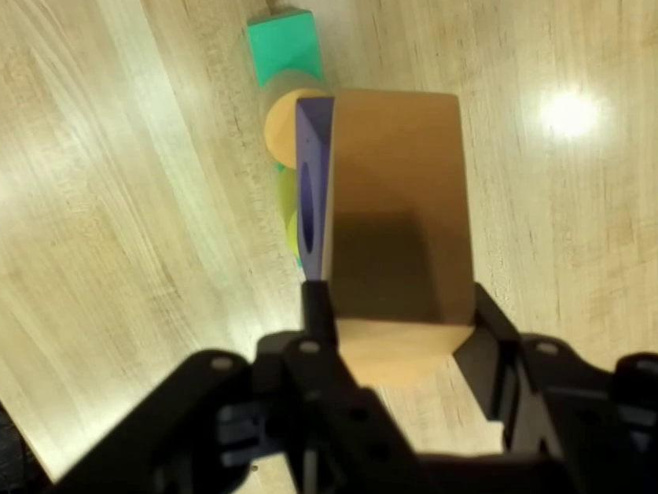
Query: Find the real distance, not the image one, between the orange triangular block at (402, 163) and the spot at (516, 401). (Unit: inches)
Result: 3 inches
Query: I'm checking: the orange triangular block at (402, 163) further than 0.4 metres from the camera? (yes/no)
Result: No
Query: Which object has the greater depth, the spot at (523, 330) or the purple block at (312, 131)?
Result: The spot at (523, 330)
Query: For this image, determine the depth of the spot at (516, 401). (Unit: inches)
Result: 5 inches
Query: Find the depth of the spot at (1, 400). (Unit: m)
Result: 0.47 metres
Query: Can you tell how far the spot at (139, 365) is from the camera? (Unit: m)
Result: 0.47 metres
